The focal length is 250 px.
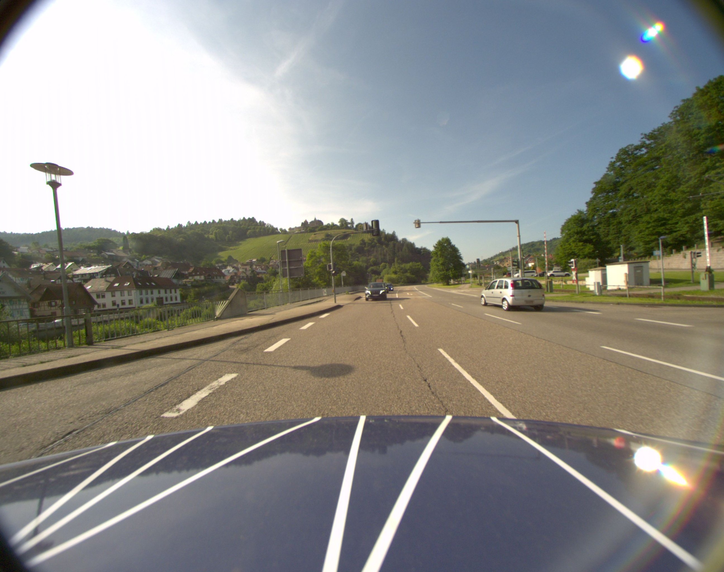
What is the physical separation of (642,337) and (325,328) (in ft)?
29.6

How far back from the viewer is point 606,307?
477 inches

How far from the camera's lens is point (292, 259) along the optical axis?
2138cm

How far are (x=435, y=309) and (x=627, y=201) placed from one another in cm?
8346

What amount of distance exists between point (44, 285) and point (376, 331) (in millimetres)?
100744

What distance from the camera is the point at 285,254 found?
70.4 feet

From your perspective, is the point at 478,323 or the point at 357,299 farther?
the point at 357,299

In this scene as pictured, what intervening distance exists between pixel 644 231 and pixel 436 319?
72.4 meters

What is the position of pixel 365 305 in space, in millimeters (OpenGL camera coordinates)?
(128, -1115, -16504)

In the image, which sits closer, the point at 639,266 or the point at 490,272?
the point at 639,266

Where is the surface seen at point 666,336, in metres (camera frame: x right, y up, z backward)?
(7.49, -1.19, -6.29)

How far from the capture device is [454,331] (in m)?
7.79

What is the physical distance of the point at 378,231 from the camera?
2092 centimetres

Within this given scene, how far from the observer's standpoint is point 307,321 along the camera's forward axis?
1185 cm

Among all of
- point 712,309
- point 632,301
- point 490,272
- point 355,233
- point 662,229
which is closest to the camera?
point 712,309

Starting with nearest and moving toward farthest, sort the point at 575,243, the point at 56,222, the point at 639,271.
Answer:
the point at 56,222 → the point at 639,271 → the point at 575,243

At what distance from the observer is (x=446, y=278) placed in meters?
76.6

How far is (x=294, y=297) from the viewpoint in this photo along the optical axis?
21.4 m

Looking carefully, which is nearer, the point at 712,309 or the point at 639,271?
the point at 712,309

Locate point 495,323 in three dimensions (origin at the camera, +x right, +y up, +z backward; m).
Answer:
(4.53, -1.20, -8.70)

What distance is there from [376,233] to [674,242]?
68498mm

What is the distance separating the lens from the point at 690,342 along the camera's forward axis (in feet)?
18.9

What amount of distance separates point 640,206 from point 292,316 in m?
77.9
